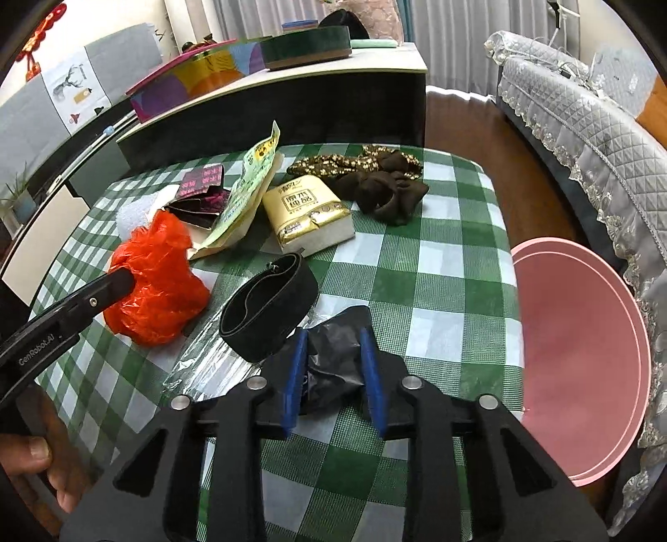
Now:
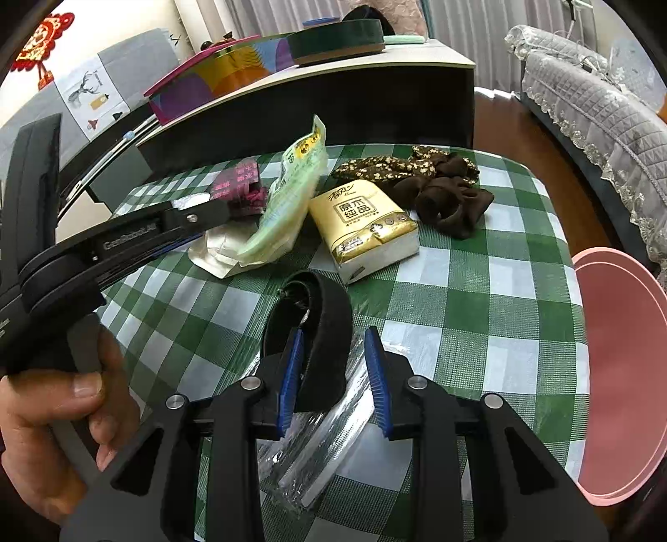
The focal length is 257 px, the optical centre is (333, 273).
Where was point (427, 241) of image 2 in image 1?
[364, 228]
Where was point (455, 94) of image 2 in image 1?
[409, 98]
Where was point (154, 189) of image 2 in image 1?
[131, 184]
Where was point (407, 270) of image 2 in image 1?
[343, 252]
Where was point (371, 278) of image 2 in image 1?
[310, 258]
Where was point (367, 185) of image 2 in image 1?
[313, 179]
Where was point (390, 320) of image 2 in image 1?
[324, 294]
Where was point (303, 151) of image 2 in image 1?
[261, 154]
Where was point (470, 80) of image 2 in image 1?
[420, 84]
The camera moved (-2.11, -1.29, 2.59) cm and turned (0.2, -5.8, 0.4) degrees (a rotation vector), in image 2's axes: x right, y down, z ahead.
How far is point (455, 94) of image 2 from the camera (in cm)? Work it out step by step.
Match in image 1: (409, 98)
Lens distortion: too large to triangulate
Depth: about 18.7 cm
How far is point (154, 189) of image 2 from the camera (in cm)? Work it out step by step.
Match in image 1: (131, 184)
Lens distortion: too large to triangulate
Depth: about 39.5 cm
